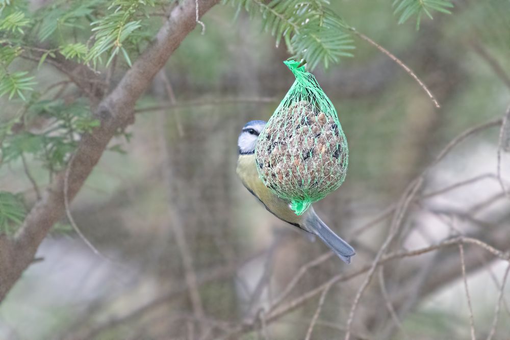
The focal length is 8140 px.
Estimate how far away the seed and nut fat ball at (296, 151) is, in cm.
516.3
